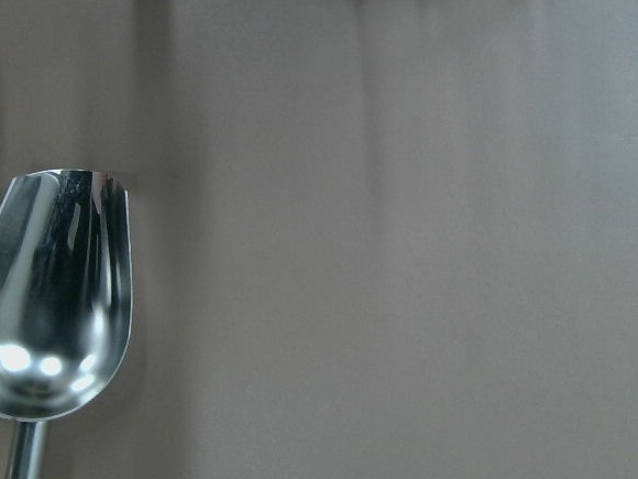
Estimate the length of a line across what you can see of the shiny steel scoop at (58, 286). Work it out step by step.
Physical size: about 14.6 cm
Endpoints: (6, 417), (103, 175)
Size in pixels = sqrt((103 - 6)^2 + (417 - 175)^2) = 261 px
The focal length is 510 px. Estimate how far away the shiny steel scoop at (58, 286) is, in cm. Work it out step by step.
Distance = focal length * physical size / size in pixels = 510 * 14.6 / 261 = 28.5 cm
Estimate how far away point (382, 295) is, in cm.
33.7
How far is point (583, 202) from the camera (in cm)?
34.7
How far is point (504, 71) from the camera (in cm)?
34.8
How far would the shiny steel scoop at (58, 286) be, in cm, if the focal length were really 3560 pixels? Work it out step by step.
Distance = focal length * physical size / size in pixels = 3560 * 14.6 / 261 = 199.1 cm
